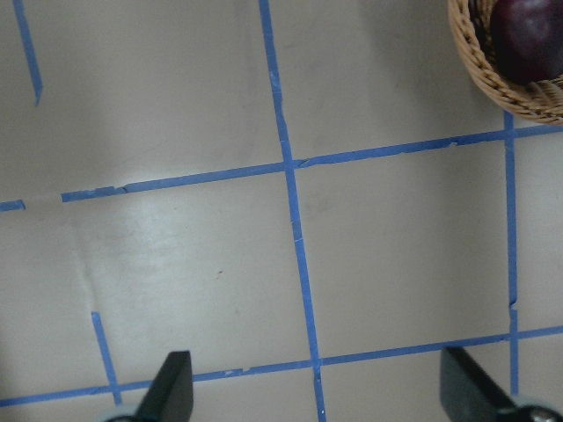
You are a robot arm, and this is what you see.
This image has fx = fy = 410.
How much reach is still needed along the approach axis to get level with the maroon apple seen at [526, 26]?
0.219 m

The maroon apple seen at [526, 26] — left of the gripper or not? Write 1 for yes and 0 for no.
0

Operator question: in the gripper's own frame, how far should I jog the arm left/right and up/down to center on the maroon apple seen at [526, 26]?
right: 0.200 m, up: 0.196 m

